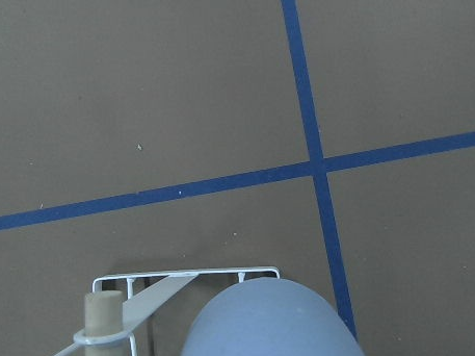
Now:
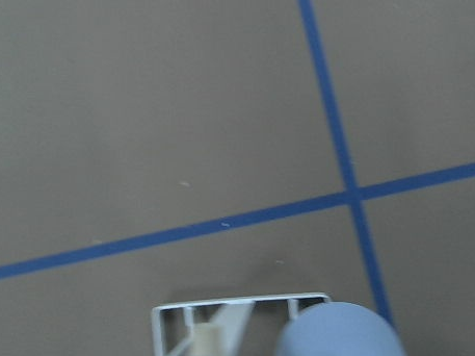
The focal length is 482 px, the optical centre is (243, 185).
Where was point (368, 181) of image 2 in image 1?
[335, 152]
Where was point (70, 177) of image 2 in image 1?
[12, 133]
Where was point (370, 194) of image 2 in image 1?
[337, 165]
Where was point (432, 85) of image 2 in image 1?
[410, 50]
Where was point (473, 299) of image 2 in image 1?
[439, 283]
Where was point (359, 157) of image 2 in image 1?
[326, 125]
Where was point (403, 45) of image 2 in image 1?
[381, 4]
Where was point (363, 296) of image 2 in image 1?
[319, 272]
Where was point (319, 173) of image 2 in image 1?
[282, 140]
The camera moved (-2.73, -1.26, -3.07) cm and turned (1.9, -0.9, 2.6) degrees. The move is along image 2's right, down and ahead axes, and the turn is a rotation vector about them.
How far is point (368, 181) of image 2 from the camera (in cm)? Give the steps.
Match in image 1: (335, 152)
Lens distortion: small
Without the rotation = (335, 152) rotated by (-1.9, 0.9, -2.6) degrees = (341, 164)
Disparity in x = 341 - 368 = -27 px
Pixels from centre = 341 - 243 = 98 px
Depth = (focal length * move right - pixels from centre * move ahead) / disparity = (482 * (-2.73) - 98 * (-3.07)) / (-27) = (-1315.86 - (-300.86)) / (-27) = -1015 / (-27) = 37.6 cm
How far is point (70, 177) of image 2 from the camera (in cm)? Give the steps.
Match in image 1: (12, 133)
Lens distortion: small
Without the rotation = (12, 133) rotated by (-1.9, 0.9, -2.6) degrees = (20, 160)
Disparity in x = 20 - 70 = -50 px
Pixels from centre = 20 - 243 = -223 px
Depth = (focal length * move right - pixels from centre * move ahead) / disparity = (482 * (-2.73) - (-223) * (-3.07)) / (-50) = (-1315.86 - 684.61) / (-50) = -2000.47 / (-50) = 40.0 cm
